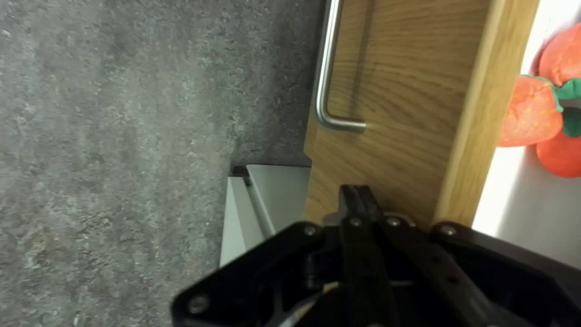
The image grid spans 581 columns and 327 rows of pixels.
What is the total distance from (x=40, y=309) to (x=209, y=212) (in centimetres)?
57.7

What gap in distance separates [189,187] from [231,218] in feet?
0.803

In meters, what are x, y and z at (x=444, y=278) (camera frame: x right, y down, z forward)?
(0.041, 0.031, 0.089)

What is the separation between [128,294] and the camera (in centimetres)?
105.6

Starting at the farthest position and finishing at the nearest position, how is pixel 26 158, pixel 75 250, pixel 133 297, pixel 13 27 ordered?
pixel 133 297 → pixel 75 250 → pixel 26 158 → pixel 13 27

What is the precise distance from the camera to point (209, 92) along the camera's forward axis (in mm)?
930

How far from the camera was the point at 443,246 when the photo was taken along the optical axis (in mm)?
116

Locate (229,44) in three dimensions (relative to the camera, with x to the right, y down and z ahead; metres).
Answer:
(-0.168, -0.326, 0.906)

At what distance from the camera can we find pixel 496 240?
115mm

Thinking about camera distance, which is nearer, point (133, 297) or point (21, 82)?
point (21, 82)

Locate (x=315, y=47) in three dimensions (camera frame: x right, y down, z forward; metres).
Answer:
(0.068, -0.340, 0.970)

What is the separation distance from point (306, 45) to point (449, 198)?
2.961 ft

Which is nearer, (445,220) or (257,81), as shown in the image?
(445,220)

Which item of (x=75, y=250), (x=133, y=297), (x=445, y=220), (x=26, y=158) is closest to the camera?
(x=445, y=220)

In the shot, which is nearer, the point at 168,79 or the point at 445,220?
the point at 445,220

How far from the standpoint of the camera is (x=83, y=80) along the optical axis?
2.756 ft

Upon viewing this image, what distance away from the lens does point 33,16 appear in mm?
777

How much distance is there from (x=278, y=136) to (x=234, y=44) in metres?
0.289

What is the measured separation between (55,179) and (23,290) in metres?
0.368

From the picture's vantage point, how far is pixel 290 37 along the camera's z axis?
942 mm

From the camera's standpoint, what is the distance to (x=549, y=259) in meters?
0.104

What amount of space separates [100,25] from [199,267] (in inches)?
29.35

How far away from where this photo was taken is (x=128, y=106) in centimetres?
88.6
